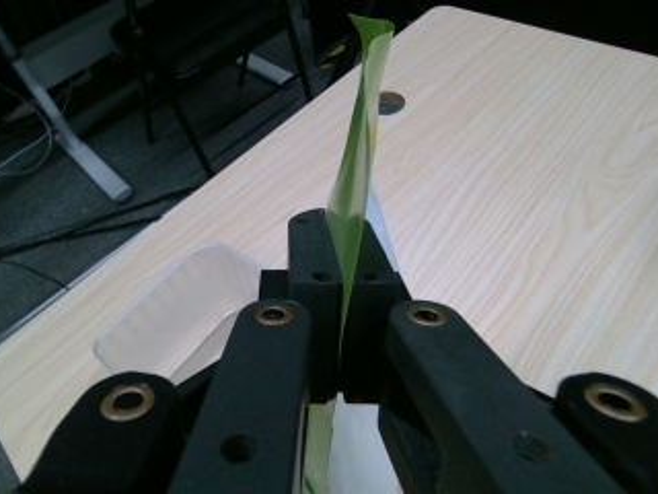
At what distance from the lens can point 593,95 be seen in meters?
0.55

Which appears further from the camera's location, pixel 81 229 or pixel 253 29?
pixel 81 229

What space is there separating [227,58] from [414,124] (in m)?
0.86

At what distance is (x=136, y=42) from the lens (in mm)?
1125

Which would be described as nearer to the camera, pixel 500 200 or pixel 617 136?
pixel 500 200

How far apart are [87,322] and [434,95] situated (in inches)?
19.17

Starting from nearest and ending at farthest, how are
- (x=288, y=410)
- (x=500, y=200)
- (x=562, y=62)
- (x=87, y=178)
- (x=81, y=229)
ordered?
1. (x=288, y=410)
2. (x=500, y=200)
3. (x=562, y=62)
4. (x=81, y=229)
5. (x=87, y=178)

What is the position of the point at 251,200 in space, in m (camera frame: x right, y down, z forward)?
(-0.089, -0.053, 0.504)

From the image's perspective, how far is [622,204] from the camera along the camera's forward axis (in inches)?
17.89

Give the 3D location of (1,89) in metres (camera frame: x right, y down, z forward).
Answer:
(-1.320, -0.634, 1.684)

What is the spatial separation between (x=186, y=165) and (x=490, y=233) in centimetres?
130.8

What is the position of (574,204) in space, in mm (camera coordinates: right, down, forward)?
(241, -42, 459)

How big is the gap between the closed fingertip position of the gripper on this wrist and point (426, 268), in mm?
331

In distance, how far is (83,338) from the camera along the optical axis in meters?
0.42

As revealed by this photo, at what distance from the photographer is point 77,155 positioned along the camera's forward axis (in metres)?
1.58

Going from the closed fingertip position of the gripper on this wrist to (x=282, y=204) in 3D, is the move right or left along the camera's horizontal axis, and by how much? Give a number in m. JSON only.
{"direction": "left", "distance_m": 0.053}

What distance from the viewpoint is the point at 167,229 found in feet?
1.61

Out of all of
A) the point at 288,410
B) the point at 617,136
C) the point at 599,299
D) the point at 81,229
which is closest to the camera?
the point at 288,410

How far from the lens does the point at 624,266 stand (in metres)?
0.41

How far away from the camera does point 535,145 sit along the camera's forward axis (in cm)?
51.2

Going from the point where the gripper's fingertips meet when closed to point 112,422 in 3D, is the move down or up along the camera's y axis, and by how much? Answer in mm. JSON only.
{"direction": "down", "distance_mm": 20}

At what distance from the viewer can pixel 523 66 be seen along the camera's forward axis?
0.60m

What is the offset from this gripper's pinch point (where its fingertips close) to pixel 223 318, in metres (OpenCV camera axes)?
(-0.101, 0.064, 0.299)

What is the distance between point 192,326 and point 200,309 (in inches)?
0.67

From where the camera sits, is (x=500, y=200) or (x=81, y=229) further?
(x=81, y=229)

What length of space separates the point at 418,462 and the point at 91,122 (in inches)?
79.82

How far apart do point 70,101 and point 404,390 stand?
2.21m
